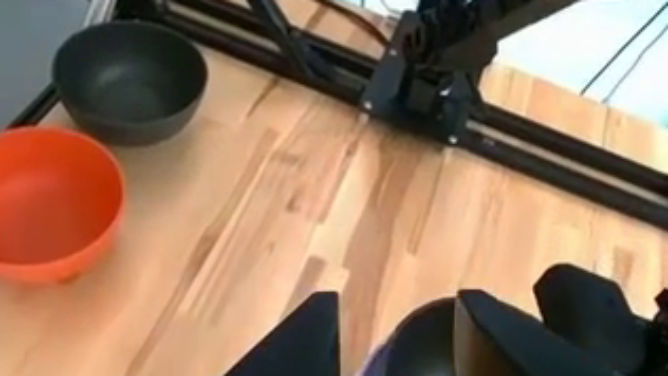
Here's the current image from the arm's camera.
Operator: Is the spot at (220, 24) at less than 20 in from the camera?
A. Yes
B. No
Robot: B
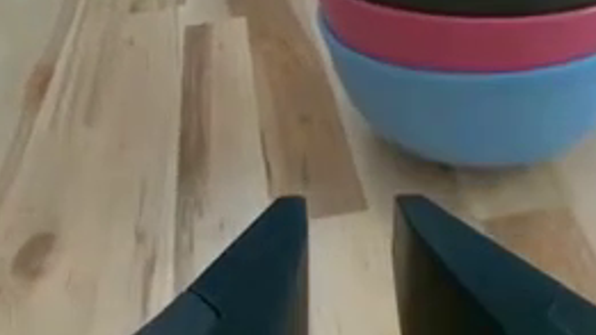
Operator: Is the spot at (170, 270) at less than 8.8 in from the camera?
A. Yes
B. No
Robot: B
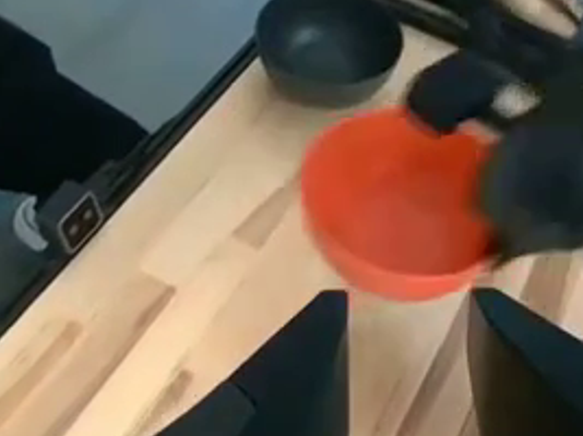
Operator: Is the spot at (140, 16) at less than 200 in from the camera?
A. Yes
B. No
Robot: A
